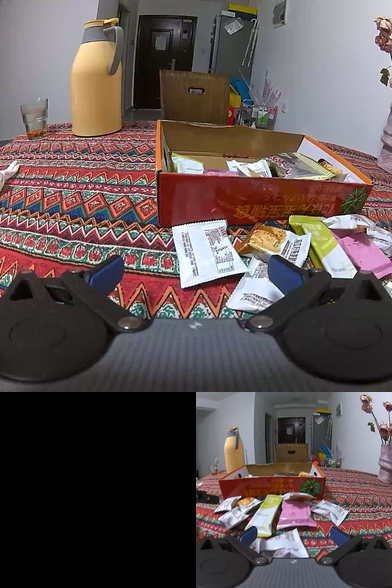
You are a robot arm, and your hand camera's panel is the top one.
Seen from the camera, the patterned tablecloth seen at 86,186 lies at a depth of 31.3 cm.
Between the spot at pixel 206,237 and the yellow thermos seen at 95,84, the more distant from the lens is the yellow thermos seen at 95,84.
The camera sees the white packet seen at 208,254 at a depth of 21.1 cm.
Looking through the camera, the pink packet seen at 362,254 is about 21.3 cm away.
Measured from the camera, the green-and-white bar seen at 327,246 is 22.1 cm away.
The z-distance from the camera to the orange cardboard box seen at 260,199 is 25.1 cm.
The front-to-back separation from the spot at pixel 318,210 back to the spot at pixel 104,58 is 15.4 cm.
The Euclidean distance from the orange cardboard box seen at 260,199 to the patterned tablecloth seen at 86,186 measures 24.8 cm.
